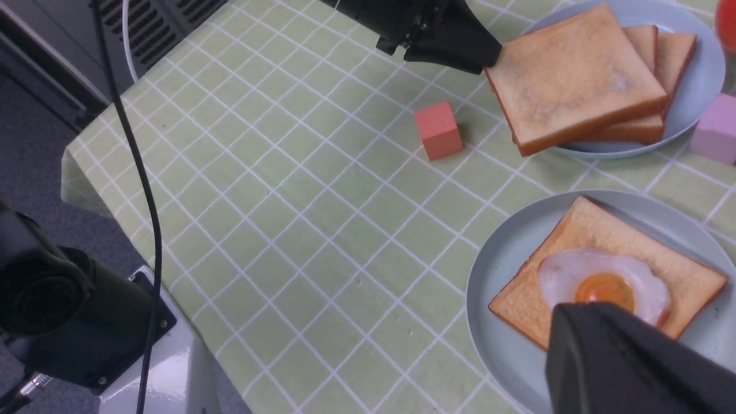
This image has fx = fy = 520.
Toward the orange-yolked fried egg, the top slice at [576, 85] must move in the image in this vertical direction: down.
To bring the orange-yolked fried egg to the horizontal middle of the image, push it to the left.
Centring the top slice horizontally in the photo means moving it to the left.
